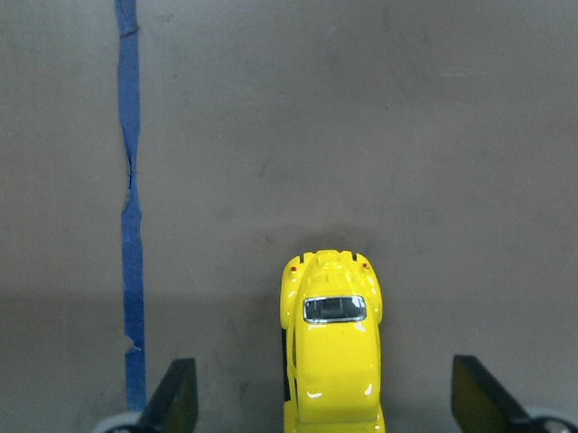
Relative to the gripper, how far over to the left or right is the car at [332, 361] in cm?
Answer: 0.3 right
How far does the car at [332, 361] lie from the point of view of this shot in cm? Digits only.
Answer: 15.1
